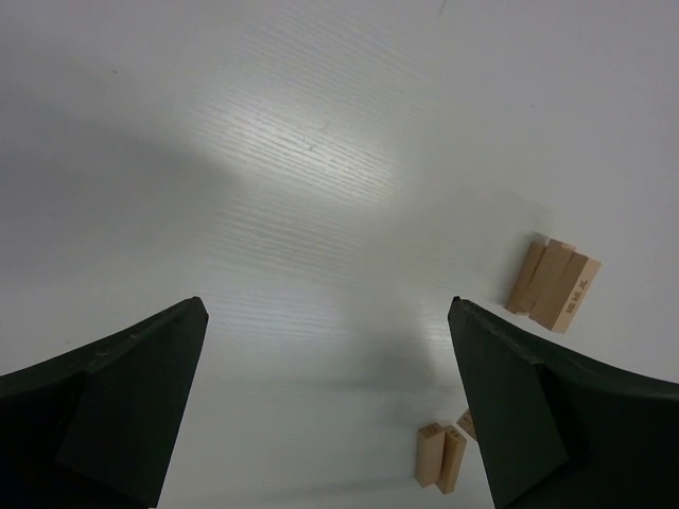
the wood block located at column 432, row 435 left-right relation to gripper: right
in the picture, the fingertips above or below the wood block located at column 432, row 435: above
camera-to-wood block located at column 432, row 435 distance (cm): 43.0
